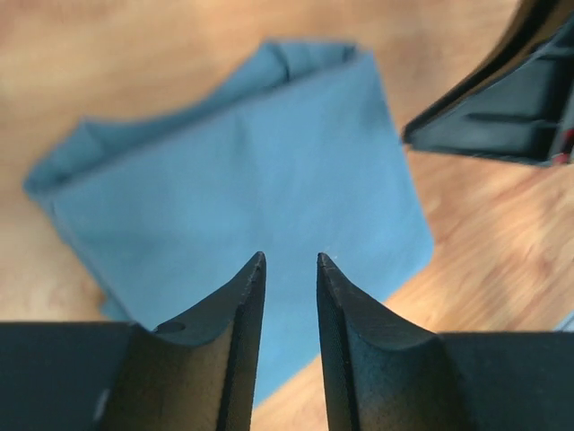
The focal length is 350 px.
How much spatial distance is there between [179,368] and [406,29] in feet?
1.256

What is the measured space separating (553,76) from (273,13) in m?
0.200

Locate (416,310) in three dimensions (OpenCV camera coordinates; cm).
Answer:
(13.9, 10.4, 39.2)

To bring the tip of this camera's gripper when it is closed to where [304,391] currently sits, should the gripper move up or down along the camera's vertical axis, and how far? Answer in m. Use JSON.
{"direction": "down", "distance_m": 0.144}

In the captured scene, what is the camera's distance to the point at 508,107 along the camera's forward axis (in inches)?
8.04

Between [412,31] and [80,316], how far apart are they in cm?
38.1

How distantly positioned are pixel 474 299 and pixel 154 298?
0.390 m

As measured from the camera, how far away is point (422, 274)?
1.282 feet

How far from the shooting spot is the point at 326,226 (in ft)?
0.940

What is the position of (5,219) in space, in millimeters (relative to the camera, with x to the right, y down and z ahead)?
(-176, 1, 211)

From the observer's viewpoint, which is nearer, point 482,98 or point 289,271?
point 482,98

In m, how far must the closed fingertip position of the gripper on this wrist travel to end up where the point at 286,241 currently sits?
0.123

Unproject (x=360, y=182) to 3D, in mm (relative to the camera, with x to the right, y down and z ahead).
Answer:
(56, -30, 295)

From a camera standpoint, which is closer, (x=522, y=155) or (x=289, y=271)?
(x=522, y=155)

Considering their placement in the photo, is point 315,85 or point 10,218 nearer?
point 10,218

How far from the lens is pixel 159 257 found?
226mm

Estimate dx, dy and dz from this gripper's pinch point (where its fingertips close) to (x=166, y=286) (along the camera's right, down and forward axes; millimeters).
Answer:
(-82, 25, 79)

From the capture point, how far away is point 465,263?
0.424 m

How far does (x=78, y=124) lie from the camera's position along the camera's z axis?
0.732 feet

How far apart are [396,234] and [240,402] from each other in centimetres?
25.6

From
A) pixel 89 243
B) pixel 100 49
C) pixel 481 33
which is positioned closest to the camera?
pixel 89 243

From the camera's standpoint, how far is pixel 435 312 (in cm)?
40.8

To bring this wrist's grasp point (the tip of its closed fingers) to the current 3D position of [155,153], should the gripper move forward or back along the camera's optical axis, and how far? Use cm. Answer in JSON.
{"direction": "forward", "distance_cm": 6.2}

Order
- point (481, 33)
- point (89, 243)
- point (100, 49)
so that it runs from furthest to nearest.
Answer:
1. point (481, 33)
2. point (100, 49)
3. point (89, 243)

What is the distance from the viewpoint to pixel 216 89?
10.25 inches

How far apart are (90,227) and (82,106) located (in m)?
0.084

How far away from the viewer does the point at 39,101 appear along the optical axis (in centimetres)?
21.3
